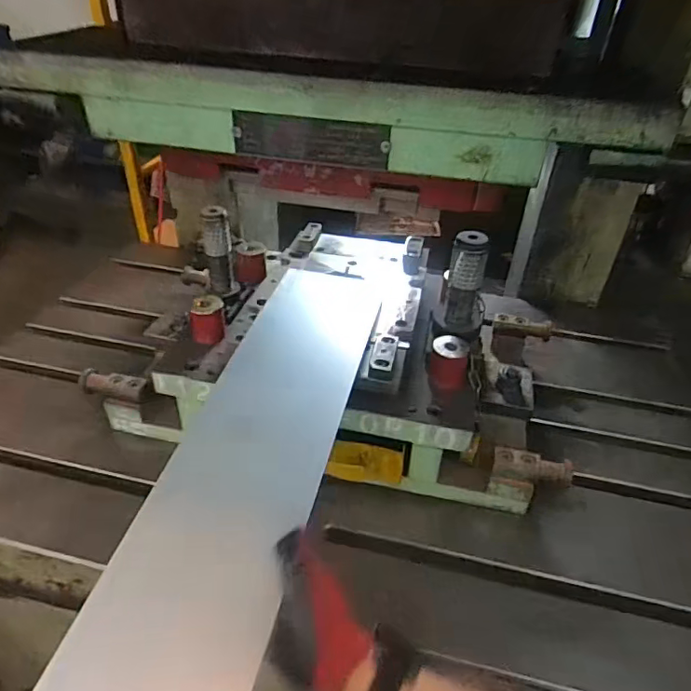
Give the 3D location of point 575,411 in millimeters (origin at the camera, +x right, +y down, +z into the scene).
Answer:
(456, 130, 1050)

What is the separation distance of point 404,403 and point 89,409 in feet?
1.642

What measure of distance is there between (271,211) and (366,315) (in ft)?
2.597

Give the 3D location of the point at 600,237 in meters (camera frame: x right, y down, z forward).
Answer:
(0.529, -0.223, 1.102)

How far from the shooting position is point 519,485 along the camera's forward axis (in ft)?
2.390

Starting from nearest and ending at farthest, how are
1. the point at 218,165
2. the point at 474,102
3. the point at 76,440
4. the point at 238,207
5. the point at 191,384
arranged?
the point at 474,102 → the point at 218,165 → the point at 191,384 → the point at 76,440 → the point at 238,207

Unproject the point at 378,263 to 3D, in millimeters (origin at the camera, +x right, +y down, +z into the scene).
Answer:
(57, -142, 913)

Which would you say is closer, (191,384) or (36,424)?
(191,384)

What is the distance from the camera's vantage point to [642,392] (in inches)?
39.79

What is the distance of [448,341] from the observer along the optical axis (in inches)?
28.93

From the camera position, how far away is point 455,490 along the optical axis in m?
0.751

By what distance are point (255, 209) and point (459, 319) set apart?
0.689m

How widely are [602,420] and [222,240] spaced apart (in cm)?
76.8

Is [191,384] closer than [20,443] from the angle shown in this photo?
Yes

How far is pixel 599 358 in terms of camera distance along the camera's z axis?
1064mm

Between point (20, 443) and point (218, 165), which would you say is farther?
point (20, 443)

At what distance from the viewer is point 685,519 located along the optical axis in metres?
0.785

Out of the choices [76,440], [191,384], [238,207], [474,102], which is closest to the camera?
[474,102]

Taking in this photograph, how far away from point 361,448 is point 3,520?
565 mm

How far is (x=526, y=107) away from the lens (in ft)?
1.450

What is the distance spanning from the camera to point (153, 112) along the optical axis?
0.513 m

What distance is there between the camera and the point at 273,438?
586 millimetres

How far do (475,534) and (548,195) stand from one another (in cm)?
74.1
